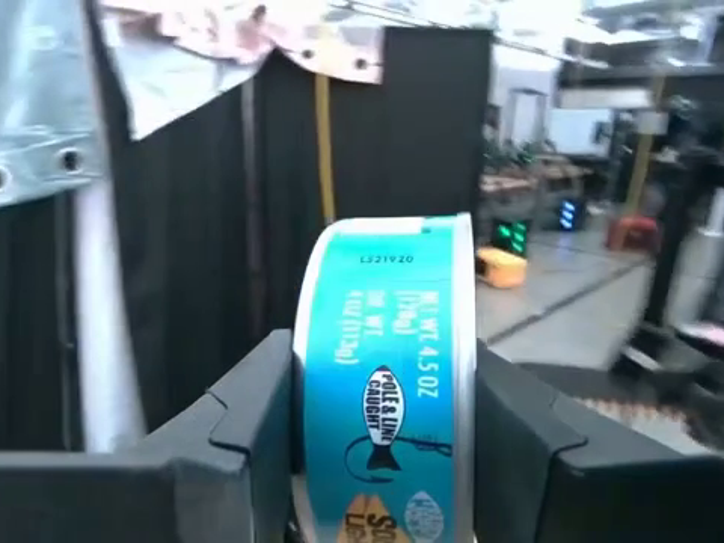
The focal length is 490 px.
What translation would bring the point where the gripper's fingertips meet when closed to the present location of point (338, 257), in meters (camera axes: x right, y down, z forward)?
(-0.006, -0.023, -0.011)

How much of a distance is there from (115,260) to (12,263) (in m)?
0.21

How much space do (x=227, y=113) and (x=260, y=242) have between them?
0.47 m

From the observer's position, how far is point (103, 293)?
3.653ft

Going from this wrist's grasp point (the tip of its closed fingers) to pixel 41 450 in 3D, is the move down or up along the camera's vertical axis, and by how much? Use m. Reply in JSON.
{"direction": "down", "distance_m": 0.422}

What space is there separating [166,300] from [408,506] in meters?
1.33

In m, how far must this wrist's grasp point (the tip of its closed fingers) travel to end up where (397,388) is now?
0.03

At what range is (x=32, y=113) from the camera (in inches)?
36.13

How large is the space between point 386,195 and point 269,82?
0.55 m

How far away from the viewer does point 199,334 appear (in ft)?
4.81

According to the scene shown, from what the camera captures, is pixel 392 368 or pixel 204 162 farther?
pixel 204 162

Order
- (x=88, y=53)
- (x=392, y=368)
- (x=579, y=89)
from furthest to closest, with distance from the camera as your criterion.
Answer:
(x=579, y=89) > (x=88, y=53) > (x=392, y=368)

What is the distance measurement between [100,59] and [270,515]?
3.975 feet

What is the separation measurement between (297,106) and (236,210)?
0.41 metres

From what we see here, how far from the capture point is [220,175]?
59.79 inches

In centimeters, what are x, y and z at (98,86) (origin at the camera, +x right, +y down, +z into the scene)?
(-57.1, -40.1, 101.2)

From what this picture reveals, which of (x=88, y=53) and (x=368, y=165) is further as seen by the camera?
(x=368, y=165)

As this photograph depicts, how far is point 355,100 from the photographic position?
1.64 m

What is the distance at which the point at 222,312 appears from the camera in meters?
1.59

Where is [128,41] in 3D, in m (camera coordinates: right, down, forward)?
(-0.531, -0.524, 1.068)

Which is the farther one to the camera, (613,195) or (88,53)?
(613,195)

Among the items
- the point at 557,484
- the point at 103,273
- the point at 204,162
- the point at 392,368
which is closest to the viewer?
the point at 557,484

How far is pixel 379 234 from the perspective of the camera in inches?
4.06

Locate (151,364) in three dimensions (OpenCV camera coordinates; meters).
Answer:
(-0.559, 0.246, 1.249)

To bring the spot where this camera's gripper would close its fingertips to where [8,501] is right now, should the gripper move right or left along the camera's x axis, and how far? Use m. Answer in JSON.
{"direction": "left", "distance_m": 0.027}

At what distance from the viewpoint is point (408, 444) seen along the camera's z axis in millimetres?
84

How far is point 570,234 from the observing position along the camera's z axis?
4.99 meters
